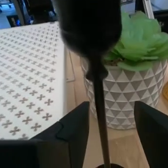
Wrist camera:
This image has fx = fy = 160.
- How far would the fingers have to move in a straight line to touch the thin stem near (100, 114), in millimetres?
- about 18 millimetres
